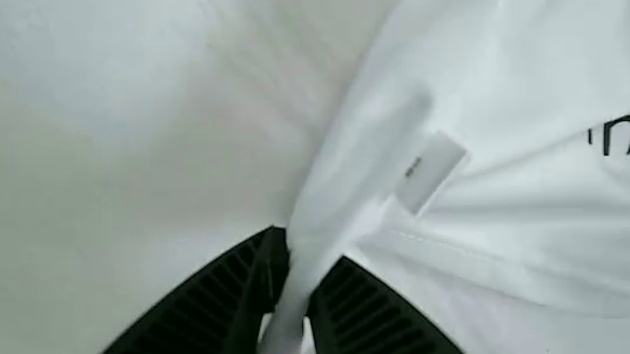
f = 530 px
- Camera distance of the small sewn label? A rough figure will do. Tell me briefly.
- It's about 15 centimetres away.
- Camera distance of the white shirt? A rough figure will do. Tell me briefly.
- It's about 15 centimetres away.
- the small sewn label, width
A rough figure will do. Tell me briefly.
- 1 centimetre or so.
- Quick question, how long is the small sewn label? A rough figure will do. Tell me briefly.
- I make the small sewn label about 2 centimetres.
